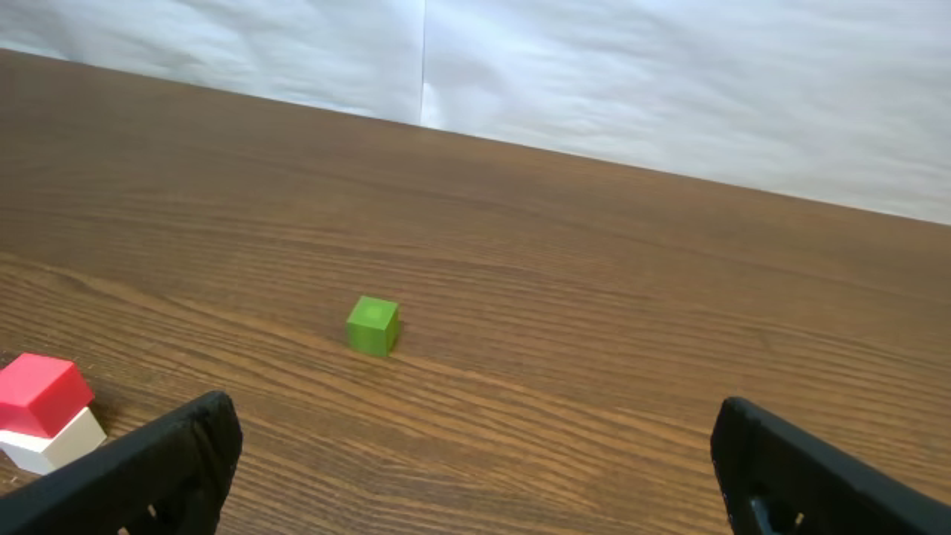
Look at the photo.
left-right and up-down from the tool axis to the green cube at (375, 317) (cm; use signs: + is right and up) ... -6.8, -10.4
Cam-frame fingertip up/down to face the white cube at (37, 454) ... down
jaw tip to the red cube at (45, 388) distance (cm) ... 22.7
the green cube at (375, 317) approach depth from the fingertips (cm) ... 19.4
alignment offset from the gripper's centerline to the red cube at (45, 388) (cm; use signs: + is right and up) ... -19.4, -7.5
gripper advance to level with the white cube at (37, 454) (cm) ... 8.0
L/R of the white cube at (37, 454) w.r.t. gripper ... left
